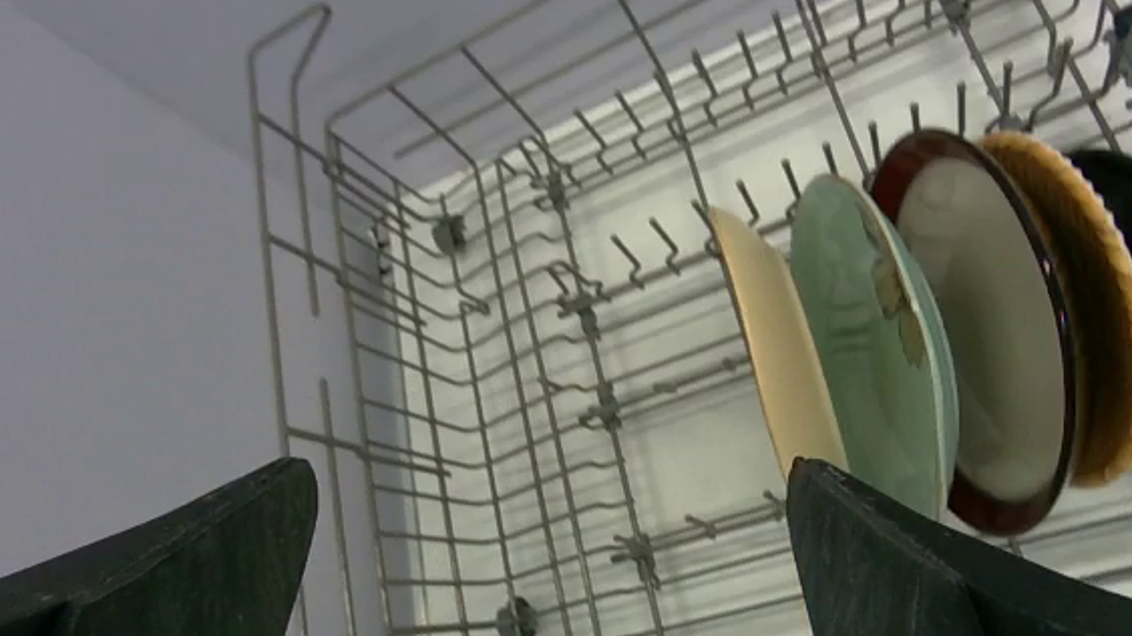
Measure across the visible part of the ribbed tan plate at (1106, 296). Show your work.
Physical span ~ 14.1 cm
Opposite edges: (1041, 143), (1130, 465)
Apparent span = sqrt((1130 - 1041)**2 + (465 - 143)**2) = 334 px
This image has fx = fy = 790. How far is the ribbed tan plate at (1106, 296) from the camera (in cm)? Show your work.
Distance = focal length * physical span / apparent span = 790 * 14.1 / 334 = 33.4 cm
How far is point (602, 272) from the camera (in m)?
0.60
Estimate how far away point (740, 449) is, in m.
0.54
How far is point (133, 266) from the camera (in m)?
0.51
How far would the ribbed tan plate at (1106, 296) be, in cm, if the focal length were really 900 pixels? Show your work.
Distance = focal length * physical span / apparent span = 900 * 14.1 / 334 = 38.0 cm
